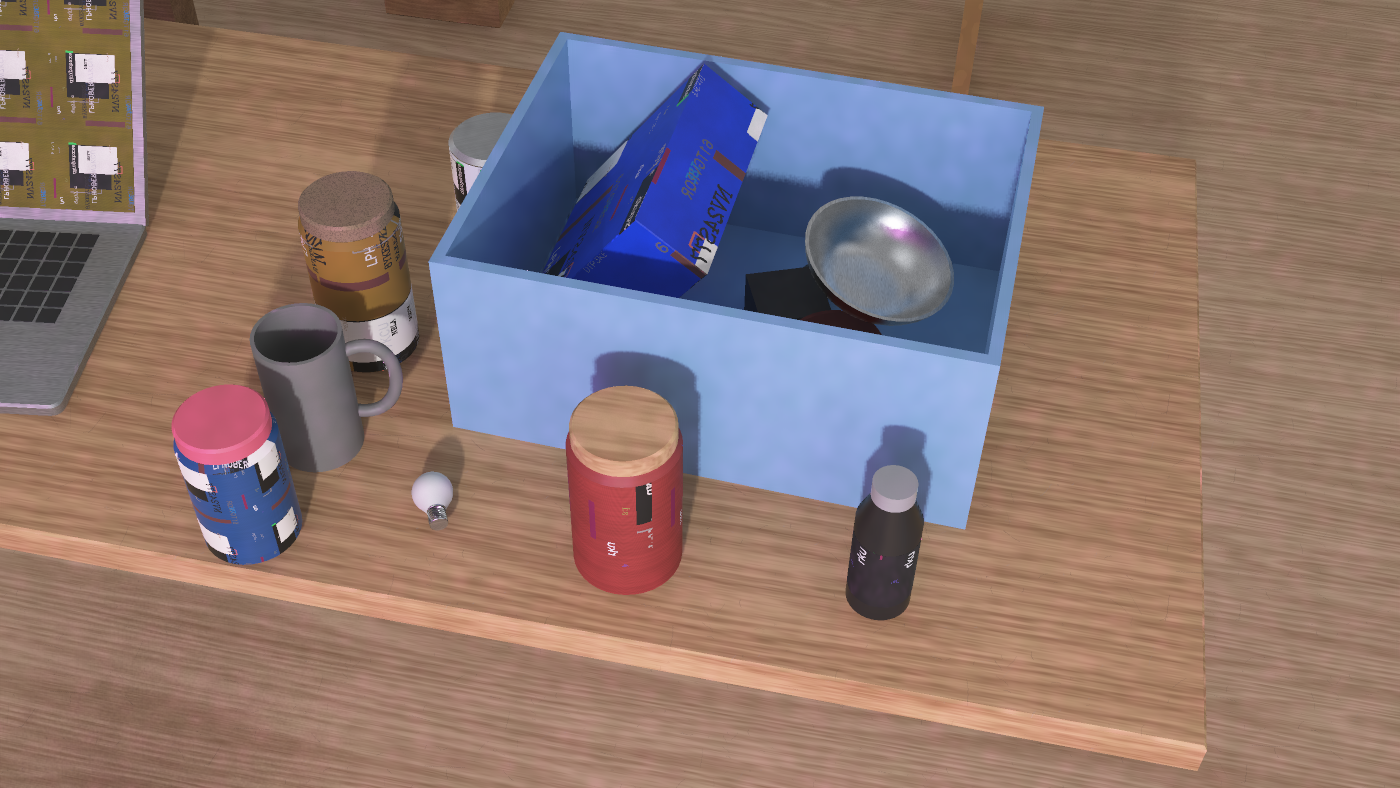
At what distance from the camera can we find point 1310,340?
7.779ft

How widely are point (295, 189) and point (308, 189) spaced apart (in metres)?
0.254

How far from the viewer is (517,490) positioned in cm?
116.3

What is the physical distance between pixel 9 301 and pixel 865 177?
2.355 ft

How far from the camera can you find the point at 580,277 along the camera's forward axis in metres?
1.158

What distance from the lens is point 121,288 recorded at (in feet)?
4.296

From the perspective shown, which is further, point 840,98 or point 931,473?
point 840,98

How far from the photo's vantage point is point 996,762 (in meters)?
1.855

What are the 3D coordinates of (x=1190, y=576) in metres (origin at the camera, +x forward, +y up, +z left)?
(1.115, -0.131, -0.353)

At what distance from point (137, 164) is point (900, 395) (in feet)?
2.342

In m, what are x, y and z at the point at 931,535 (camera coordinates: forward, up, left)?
(1.139, -0.104, -0.170)

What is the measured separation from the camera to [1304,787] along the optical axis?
6.026 ft

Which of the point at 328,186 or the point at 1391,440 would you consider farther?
the point at 1391,440

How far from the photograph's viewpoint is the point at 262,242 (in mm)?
1357

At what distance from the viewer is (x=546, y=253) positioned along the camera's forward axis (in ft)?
4.397

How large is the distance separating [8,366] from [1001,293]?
2.542ft
